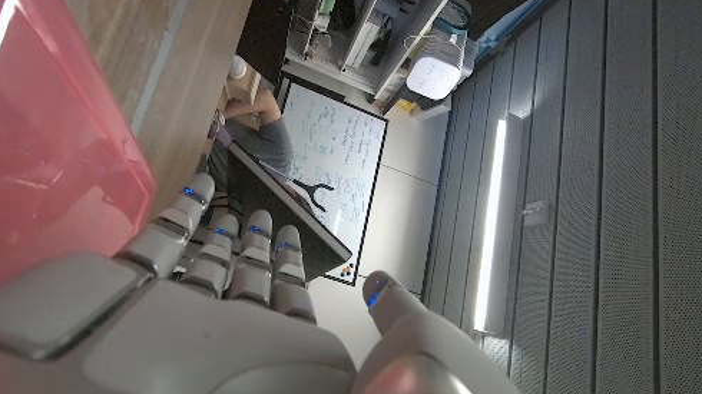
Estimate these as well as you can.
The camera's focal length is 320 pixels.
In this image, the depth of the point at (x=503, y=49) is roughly 2.60 metres.
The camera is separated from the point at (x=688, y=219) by 1.27 metres.
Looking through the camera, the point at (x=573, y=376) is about 1.41 metres away.
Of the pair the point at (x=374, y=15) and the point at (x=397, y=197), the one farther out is the point at (x=397, y=197).
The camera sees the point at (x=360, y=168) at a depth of 2.35 metres.
